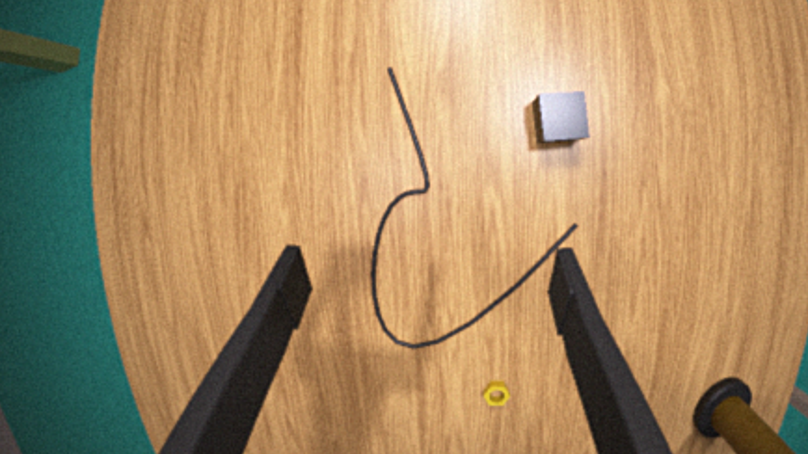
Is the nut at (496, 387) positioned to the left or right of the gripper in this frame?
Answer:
right
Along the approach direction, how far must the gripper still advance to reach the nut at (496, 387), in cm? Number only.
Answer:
12.6
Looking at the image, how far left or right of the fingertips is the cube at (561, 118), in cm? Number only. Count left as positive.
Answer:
-10.4
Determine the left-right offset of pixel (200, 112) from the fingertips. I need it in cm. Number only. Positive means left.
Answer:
+29.0
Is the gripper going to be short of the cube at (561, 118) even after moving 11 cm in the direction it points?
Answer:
yes
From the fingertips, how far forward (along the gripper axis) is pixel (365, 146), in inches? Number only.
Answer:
10.3
